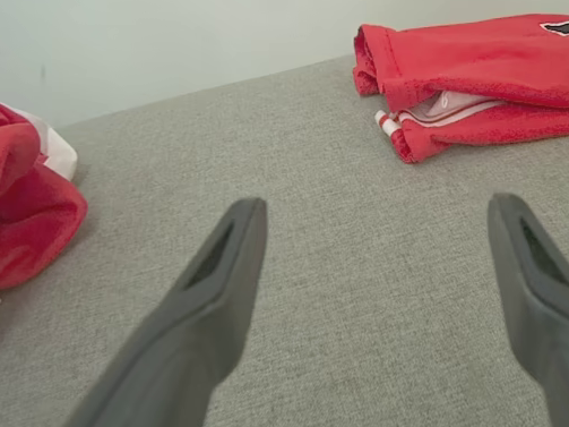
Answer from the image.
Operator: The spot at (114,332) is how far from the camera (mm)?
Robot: 261 millimeters.
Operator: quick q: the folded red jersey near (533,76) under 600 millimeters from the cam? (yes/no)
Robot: Yes.
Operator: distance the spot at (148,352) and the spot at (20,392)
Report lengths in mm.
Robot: 198 millimeters.
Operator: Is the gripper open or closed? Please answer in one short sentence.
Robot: The gripper is open.
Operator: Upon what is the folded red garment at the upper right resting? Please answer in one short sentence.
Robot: The folded red garment is resting on a grey, fabric-like surface.
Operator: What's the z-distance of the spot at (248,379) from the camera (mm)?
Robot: 227 millimeters.
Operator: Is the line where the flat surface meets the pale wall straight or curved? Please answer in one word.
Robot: Straight
